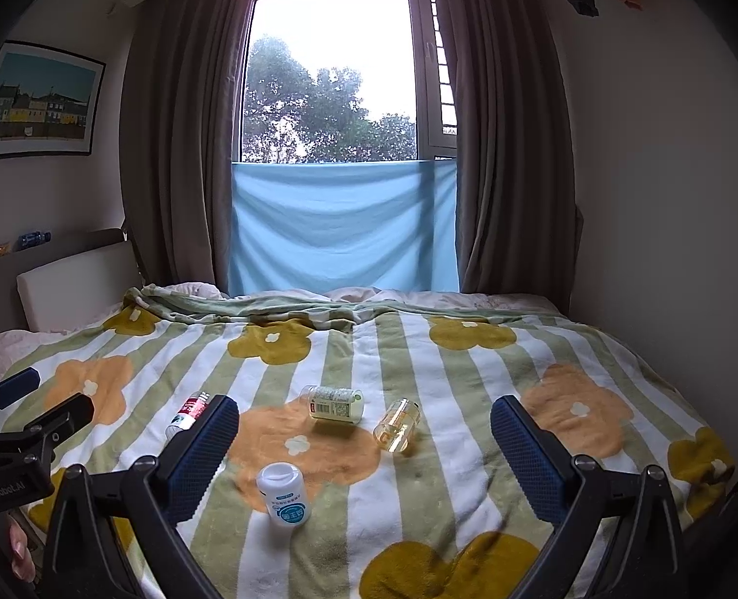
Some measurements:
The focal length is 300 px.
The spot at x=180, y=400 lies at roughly 53.9cm from the camera.
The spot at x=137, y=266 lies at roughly 110.0cm from the camera.
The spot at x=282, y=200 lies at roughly 129.9cm from the camera.
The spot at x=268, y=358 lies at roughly 72.4cm from the camera.
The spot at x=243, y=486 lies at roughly 36.0cm from the camera.
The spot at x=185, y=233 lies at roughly 108.3cm from the camera.
